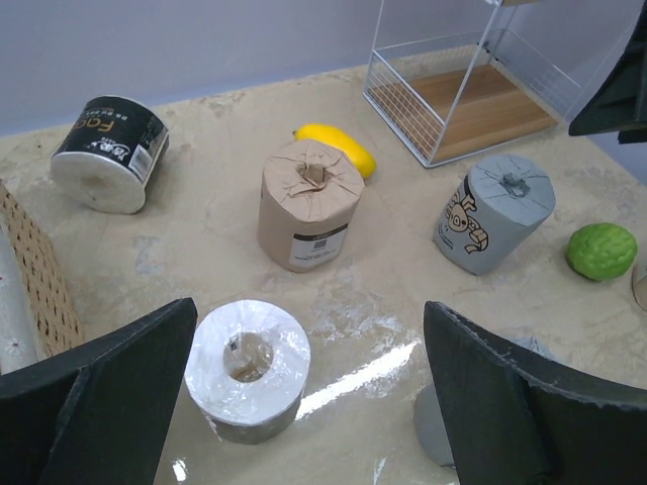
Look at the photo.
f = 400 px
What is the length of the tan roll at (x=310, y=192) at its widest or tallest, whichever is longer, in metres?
0.147 meters
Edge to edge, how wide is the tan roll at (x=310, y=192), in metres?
0.097 meters
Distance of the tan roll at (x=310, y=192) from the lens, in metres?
0.397 meters
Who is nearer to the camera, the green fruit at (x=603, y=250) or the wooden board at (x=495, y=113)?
the green fruit
